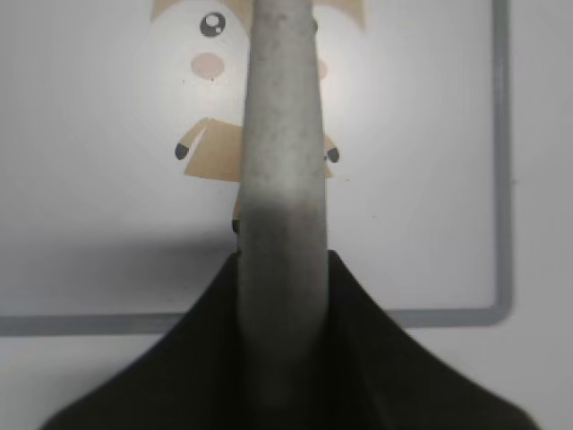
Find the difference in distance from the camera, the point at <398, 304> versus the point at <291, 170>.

11.4 centimetres

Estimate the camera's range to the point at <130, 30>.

17.9 centimetres

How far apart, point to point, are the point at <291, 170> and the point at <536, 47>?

17.3 centimetres

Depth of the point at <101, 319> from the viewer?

17.8 centimetres

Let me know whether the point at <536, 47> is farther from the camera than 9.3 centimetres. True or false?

True

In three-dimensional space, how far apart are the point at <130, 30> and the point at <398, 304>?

15.8 centimetres

